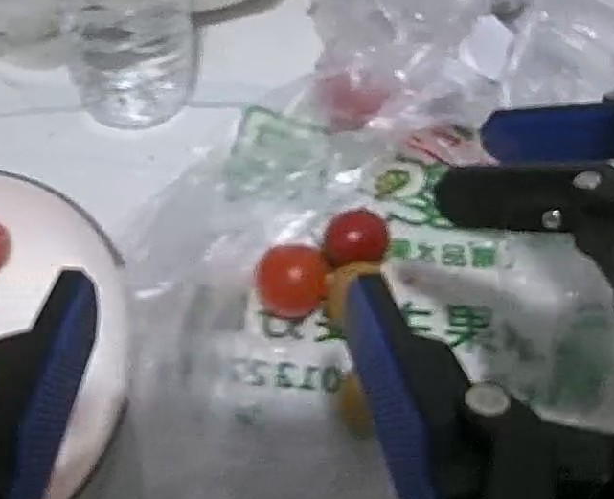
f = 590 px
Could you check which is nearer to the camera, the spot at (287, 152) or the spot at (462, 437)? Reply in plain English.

The closer one is the spot at (462, 437).

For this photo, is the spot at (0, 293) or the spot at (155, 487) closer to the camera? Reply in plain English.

The spot at (155, 487) is the nearer one.

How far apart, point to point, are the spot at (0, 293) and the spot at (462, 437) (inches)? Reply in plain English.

roughly 7.9 inches

